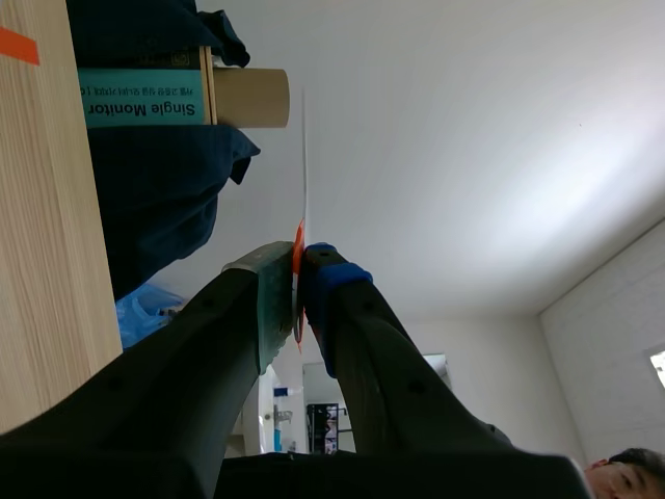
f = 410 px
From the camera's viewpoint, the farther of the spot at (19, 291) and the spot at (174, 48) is the spot at (174, 48).
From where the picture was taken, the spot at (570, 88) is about 103.6 cm away.
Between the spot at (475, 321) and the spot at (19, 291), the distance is 246.0 cm.
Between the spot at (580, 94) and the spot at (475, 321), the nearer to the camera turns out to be the spot at (580, 94).
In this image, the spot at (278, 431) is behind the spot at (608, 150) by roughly 101.8 cm.
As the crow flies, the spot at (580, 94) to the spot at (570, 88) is 3.6 cm.
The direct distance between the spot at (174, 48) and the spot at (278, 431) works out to 218.8 cm.
